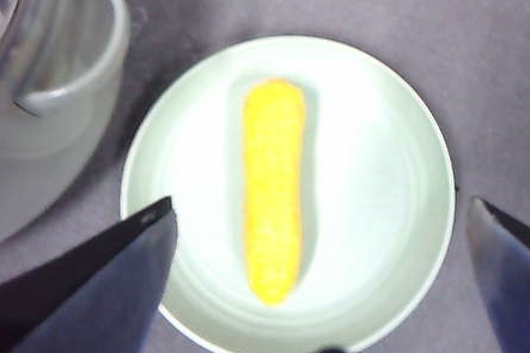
In camera coordinates, the plate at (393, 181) has a depth of thirty-five centimetres.
With the gripper as reference, the plate sits to the right.
